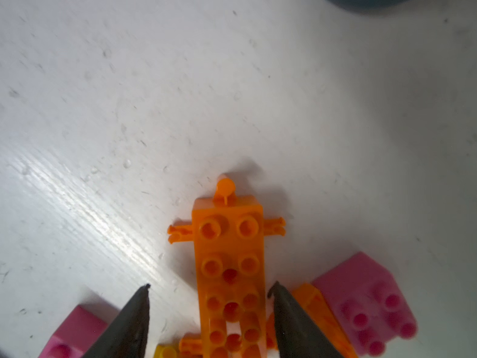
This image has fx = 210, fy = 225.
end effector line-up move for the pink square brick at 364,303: Right by 74 mm, then down by 7 mm.
